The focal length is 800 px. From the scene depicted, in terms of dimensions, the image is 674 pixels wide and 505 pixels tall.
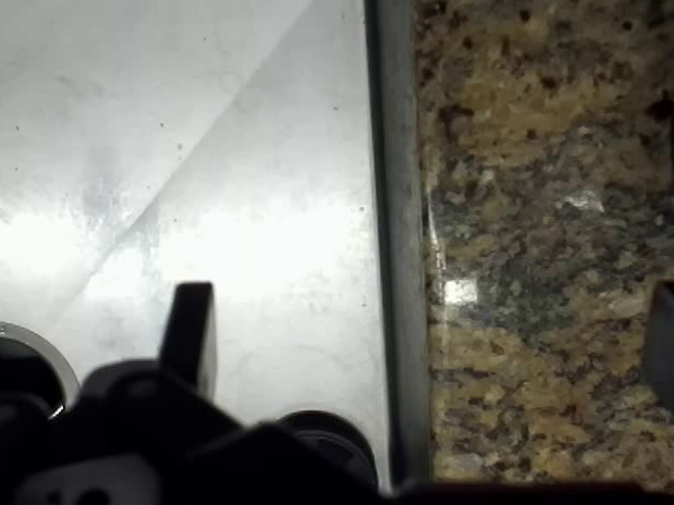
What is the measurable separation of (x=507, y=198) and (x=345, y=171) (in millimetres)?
164

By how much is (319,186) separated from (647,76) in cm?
21.1

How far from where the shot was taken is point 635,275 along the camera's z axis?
346 millimetres

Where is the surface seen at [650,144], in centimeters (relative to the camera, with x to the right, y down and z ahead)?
(12.6, -4.4, 33.1)

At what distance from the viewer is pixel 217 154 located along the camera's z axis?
47.7 cm

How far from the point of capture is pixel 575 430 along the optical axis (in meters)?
0.364

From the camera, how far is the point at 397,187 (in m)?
0.432

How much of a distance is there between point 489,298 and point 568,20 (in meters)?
0.117

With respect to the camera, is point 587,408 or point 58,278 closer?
point 587,408

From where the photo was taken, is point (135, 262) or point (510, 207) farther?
point (135, 262)

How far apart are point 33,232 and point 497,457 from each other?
1.002 feet

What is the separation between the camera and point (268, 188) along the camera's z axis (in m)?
0.483

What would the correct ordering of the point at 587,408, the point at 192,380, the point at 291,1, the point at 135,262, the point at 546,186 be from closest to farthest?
the point at 192,380, the point at 546,186, the point at 587,408, the point at 291,1, the point at 135,262

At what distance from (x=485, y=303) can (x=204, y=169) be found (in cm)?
20.9

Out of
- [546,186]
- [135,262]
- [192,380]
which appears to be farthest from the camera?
[135,262]

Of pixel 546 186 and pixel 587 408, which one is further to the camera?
pixel 587 408

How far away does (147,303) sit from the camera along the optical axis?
0.502 m

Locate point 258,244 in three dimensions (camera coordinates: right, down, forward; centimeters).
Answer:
(-4.9, -0.5, 49.3)

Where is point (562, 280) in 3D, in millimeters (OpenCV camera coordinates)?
(95, 12, 345)

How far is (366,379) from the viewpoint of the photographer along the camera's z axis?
51.7cm

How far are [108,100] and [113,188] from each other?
0.176 feet

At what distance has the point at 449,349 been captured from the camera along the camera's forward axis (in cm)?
35.0

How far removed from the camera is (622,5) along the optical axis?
0.315m
